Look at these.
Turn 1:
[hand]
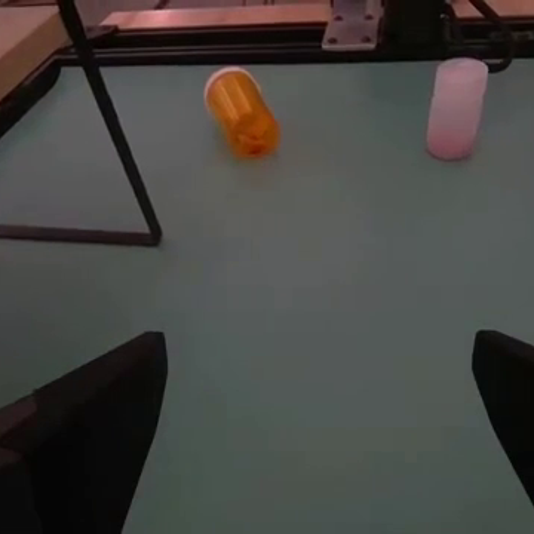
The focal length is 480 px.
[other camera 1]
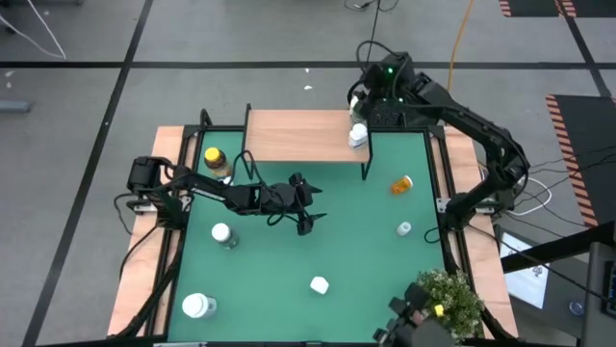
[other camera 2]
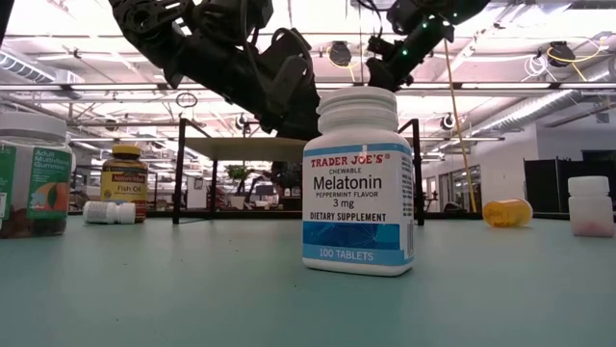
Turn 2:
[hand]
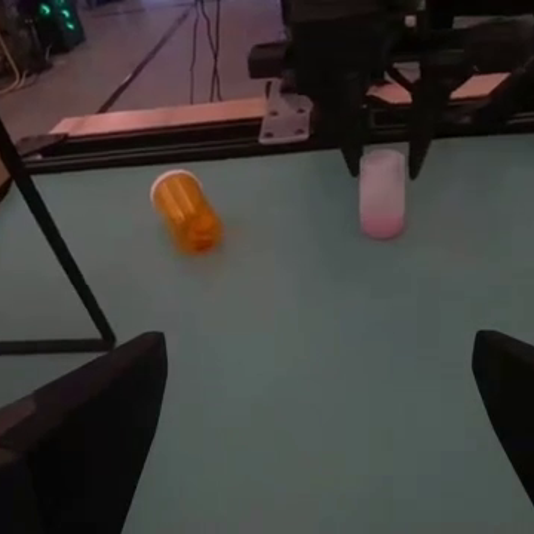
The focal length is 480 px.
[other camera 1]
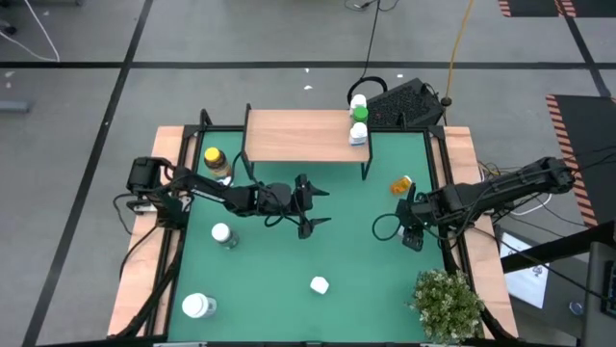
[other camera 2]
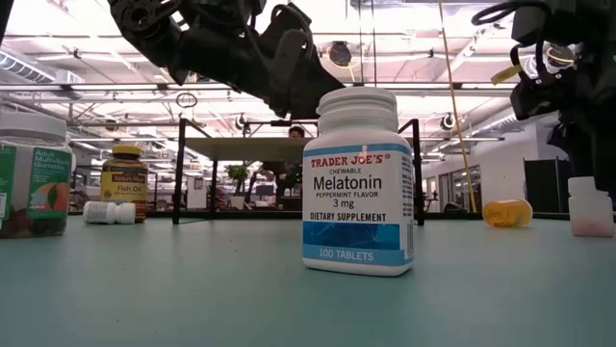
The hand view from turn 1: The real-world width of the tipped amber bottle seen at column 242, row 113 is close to 3.9 cm.
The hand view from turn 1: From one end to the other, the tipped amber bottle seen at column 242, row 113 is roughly 7.5 cm.
